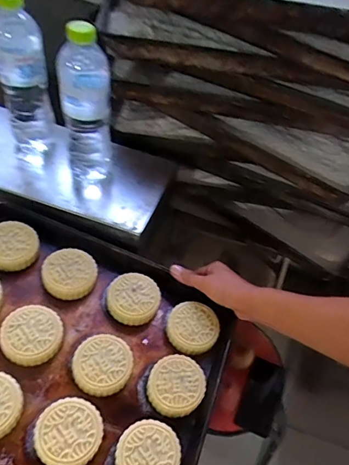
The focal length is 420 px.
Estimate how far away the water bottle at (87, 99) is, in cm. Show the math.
Opposite edges: (82, 20), (85, 198)
Real size ≈ 24.8 cm
Size in pixels = √((85 - 82)² + (198 - 20)²) = 178 px
Depth = focal length · real size / size in pixels = 420 · 24.8 / 178 = 58.5 cm
